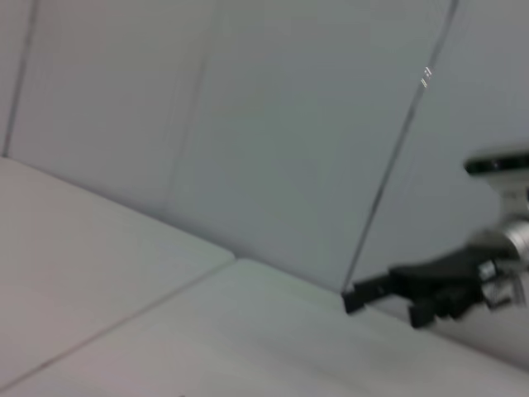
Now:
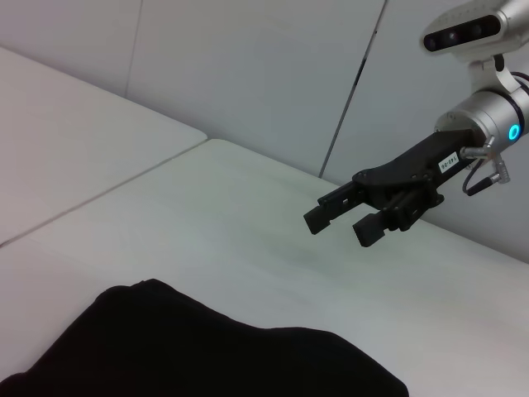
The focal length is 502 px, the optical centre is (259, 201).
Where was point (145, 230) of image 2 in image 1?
[178, 348]
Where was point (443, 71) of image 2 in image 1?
[453, 196]
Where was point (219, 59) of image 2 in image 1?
[246, 185]
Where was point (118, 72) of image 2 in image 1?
[155, 197]
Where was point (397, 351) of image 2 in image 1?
out of view
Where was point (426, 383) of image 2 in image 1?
out of view
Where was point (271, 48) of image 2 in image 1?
[293, 176]
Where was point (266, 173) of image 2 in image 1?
[291, 290]
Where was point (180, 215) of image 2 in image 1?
[211, 333]
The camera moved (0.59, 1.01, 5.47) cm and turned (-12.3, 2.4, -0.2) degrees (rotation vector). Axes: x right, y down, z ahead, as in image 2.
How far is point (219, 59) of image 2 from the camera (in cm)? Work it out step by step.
Same point in image 1: (246, 185)
Lens distortion: small
With the camera's turn undone = (246, 185) rotated by (12.3, -2.4, 0.2) degrees = (224, 74)
Shift in y = 74 - 59 = 15 px
Pixels from centre = 74 - 201 = -127 px
Depth = (focal length * move down - pixels from centre * move ahead) / shift = (502 * 1.01 - (-127) * 5.47) / 15 = (507.02 - (-694.69)) / 15 = 1201.71 / 15 = 80.1 cm
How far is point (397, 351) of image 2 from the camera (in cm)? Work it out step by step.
Same point in image 1: out of view, so can't triangulate
Estimated depth: about 48.3 cm
